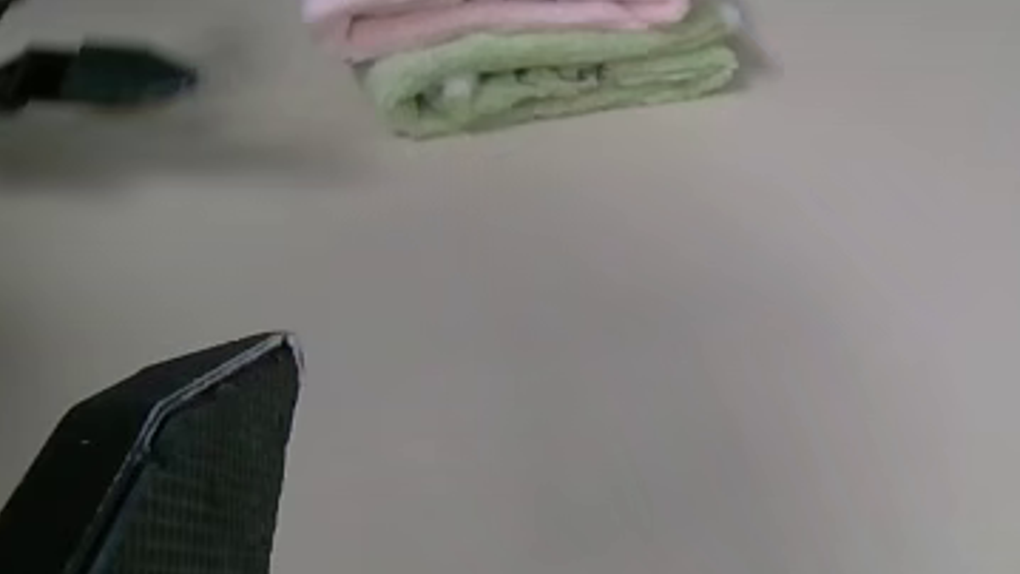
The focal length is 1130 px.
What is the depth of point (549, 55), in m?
0.477
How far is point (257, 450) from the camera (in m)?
0.086
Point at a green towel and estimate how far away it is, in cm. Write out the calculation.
Pixel: (473, 83)
Opposite edges: (375, 99), (729, 45)
Size in pixels = √((729 - 375)² + (99 - 45)²) = 358 px
Real size ≈ 16.0 cm
Distance from the camera = focal length × real size / size in pixels = 1130 × 16.0 / 358 = 50.5 cm
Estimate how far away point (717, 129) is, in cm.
48.7
